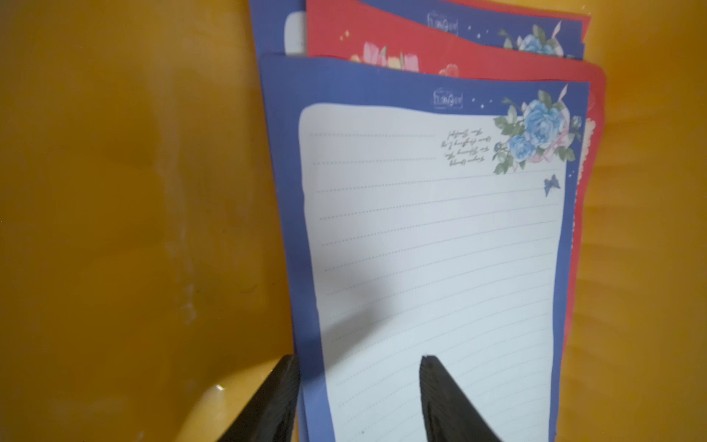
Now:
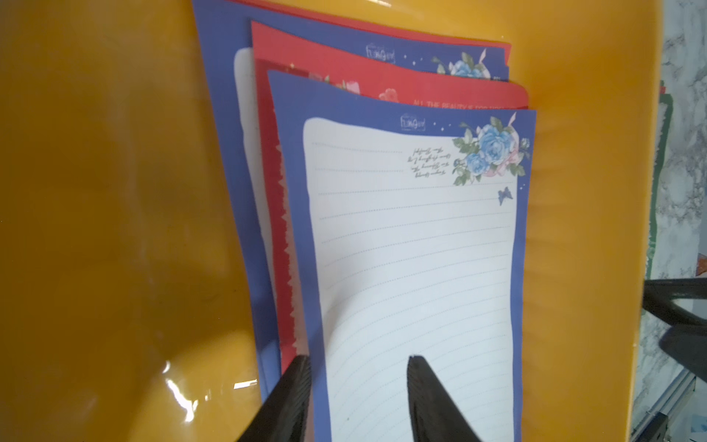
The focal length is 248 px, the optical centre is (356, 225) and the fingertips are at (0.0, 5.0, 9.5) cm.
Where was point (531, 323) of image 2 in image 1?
[582, 337]
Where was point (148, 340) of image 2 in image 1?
[185, 334]
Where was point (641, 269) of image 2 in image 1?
out of view
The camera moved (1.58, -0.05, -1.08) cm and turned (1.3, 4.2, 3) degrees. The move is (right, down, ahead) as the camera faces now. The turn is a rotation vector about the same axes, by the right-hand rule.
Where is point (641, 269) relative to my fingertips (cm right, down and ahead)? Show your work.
In image 1: out of view, so can't triangulate
Depth by eye: about 13.1 cm
Right of the camera = (x - centre x) * depth / focal length = (641 - 356) * 13.1 / 248 = 15.1 cm
Down from the camera = (y - centre y) * depth / focal length = (269 - 225) * 13.1 / 248 = 2.3 cm
From the fingertips = (right, down, depth) - fingertips = (15.1, 2.3, 13.1) - (0.0, 5.0, 9.5) = (15.1, -2.7, 3.6) cm
Between the fingers? no
